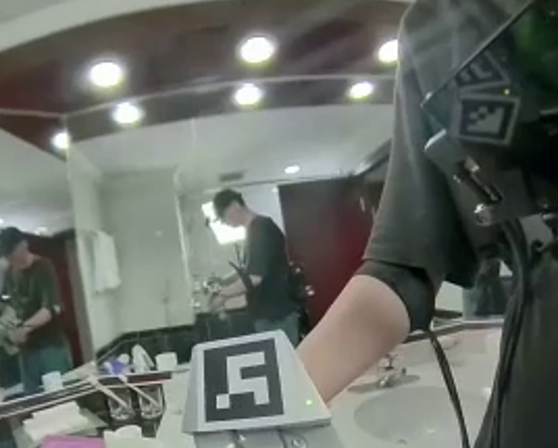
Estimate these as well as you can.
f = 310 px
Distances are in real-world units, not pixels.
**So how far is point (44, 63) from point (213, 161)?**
That's roughly 1655 millimeters.

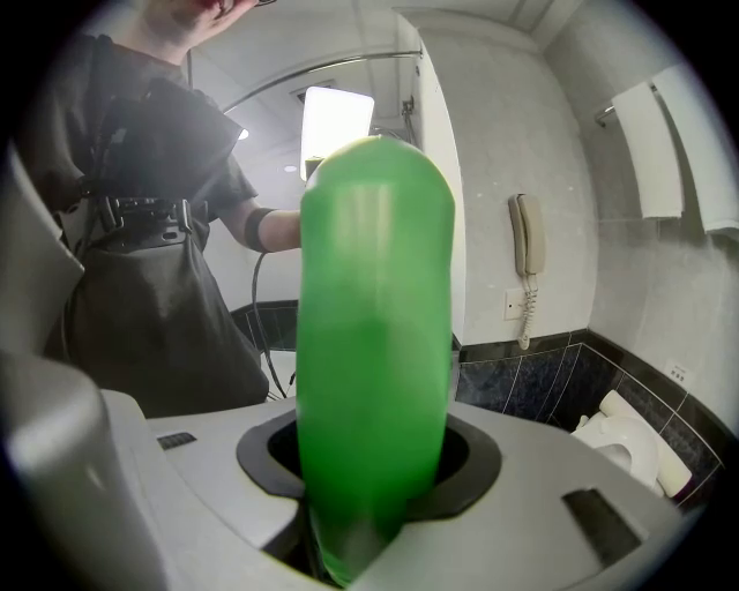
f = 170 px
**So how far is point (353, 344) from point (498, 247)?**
That's roughly 525 millimeters.

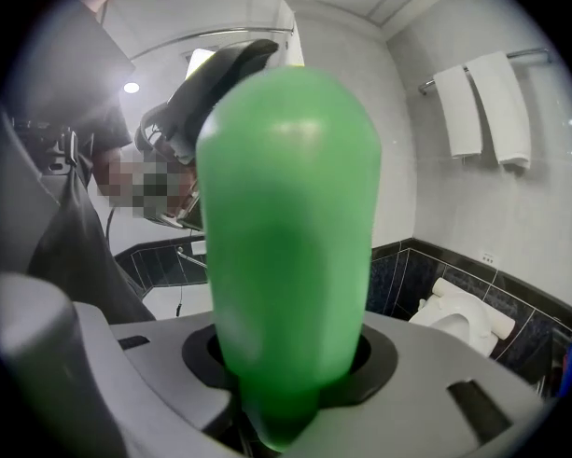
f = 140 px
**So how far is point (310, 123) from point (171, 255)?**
That's roughly 1573 millimeters.

